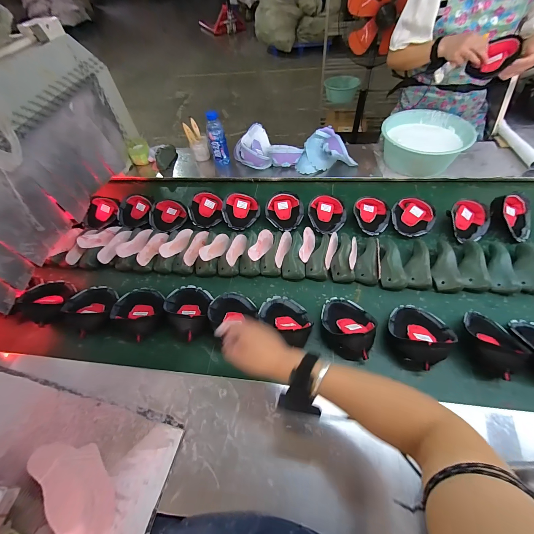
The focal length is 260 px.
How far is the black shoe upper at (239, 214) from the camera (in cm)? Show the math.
Edge pixels: (240, 193), (240, 231)
Actual span: about 13.6 cm
Apparent span = 231 - 193 = 38 px
Distance = focal length * actual span / apparent span = 260 * 13.6 / 38 = 93.1 cm
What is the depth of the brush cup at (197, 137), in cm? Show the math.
Edge pixels: (189, 118), (206, 161)
Actual span: about 20.6 cm
Apparent span = sqrt((206 - 189)^2 + (161 - 118)^2) = 46 px
Distance = focal length * actual span / apparent span = 260 * 20.6 / 46 = 116.4 cm
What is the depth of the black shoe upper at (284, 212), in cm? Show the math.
Edge pixels: (264, 212), (303, 212)
Actual span: about 13.6 cm
Apparent span = 303 - 264 = 39 px
Distance = focal length * actual span / apparent span = 260 * 13.6 / 39 = 90.7 cm
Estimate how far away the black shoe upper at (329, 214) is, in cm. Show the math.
Edge pixels: (327, 195), (327, 234)
Actual span: about 13.3 cm
Apparent span = 234 - 195 = 39 px
Distance = focal length * actual span / apparent span = 260 * 13.3 / 39 = 88.7 cm
